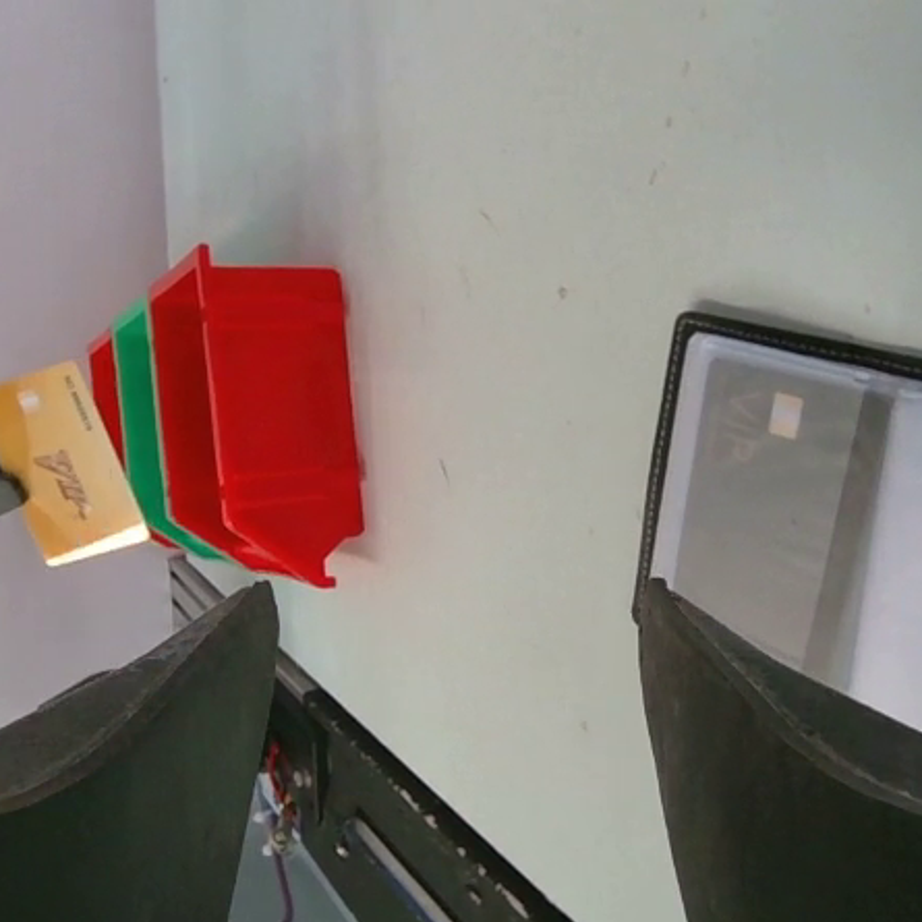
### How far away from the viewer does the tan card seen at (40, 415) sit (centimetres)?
39.2 cm

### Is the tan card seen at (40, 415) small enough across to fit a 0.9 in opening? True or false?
false

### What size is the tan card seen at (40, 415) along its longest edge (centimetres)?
8.4 cm

